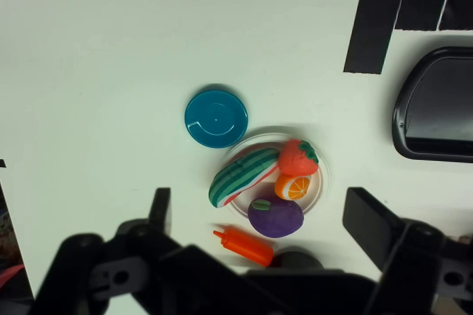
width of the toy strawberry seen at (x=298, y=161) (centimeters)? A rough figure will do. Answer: 5 centimeters
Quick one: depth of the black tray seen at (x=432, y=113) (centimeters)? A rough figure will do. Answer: 45 centimeters
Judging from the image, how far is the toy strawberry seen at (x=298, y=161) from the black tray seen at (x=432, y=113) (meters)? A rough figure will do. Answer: 0.20 meters
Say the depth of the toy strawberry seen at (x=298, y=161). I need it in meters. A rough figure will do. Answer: 0.46 meters
